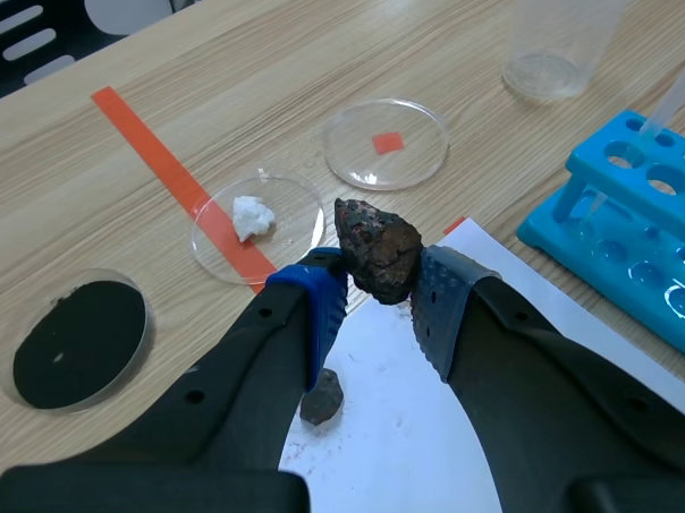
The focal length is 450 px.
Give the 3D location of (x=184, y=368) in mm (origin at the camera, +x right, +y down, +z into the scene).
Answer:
(-90, 64, 251)

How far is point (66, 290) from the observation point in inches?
11.23

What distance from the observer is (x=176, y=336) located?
262mm

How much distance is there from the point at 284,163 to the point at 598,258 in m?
0.216

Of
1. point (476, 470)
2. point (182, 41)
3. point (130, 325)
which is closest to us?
point (476, 470)

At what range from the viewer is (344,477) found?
212 millimetres

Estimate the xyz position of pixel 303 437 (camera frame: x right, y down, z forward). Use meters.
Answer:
(-0.020, 0.092, 0.224)

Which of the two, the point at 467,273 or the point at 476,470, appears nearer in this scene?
the point at 467,273

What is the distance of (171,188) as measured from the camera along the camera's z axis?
1.079 ft

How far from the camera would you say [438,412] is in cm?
22.6

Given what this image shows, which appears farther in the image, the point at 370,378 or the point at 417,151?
the point at 417,151

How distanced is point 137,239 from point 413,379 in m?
0.207

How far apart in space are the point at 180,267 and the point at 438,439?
0.188m

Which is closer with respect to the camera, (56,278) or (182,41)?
(56,278)

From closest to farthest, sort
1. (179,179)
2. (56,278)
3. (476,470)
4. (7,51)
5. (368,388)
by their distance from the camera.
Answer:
(476,470) < (368,388) < (56,278) < (179,179) < (7,51)

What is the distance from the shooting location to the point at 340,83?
1.243ft

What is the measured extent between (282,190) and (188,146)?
9.4 cm

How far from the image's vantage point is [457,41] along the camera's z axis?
397mm

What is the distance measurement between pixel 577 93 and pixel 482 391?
32.5 cm

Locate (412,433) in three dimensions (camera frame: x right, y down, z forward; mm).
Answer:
(35, 89, 222)

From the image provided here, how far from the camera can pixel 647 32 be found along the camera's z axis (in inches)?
15.15

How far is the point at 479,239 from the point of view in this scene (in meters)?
0.280

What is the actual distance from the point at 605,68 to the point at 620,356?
252 mm
